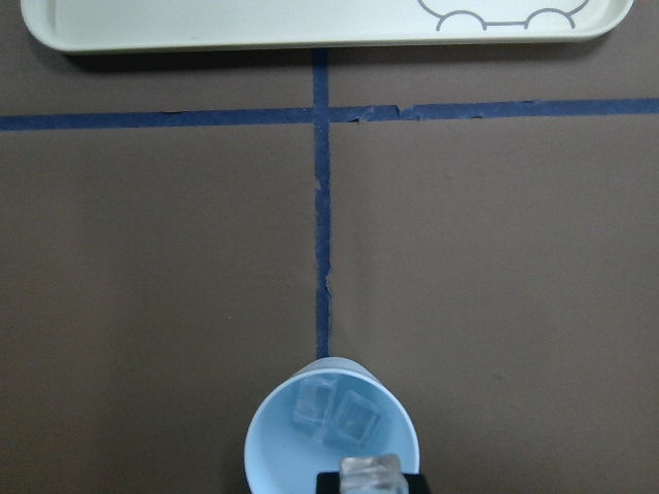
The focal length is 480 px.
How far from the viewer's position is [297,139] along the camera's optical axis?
30.0cm

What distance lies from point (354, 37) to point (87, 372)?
0.267 meters

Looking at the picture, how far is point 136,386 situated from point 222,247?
0.102 m

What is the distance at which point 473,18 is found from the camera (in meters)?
0.297

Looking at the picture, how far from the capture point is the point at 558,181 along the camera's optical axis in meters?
0.293

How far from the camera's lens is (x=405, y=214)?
29.6 centimetres

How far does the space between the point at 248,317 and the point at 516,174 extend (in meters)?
0.188

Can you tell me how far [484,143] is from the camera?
0.295 m

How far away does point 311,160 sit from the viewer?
0.981ft

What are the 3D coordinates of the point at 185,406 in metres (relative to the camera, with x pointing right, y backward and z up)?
(-0.090, -0.296, -0.100)

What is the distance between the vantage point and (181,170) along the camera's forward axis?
30.2 centimetres

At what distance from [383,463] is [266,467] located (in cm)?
10.6

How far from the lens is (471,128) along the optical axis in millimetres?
296

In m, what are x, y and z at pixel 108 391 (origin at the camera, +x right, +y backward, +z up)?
(-0.139, -0.298, -0.092)

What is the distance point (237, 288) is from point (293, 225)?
0.053 m

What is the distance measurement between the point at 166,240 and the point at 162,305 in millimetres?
41

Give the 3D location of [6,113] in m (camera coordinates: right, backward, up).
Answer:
(-0.210, -0.307, 0.085)

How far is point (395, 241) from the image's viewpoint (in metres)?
0.295
